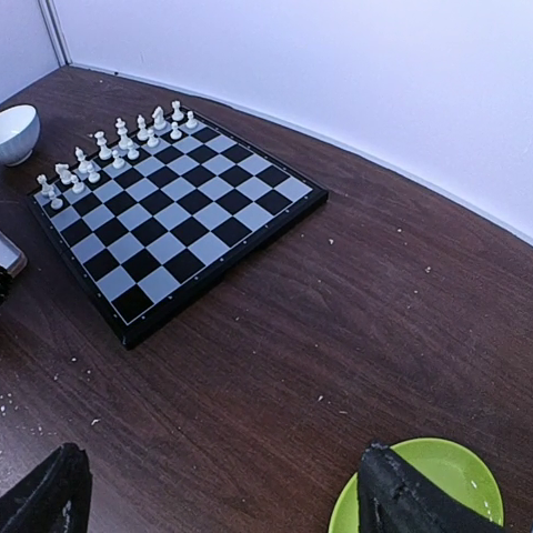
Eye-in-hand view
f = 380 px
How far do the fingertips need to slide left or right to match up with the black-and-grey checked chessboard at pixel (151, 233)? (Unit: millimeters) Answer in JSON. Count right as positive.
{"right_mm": -71}
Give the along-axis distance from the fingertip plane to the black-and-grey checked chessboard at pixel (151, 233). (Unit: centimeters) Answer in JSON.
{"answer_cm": 31.7}
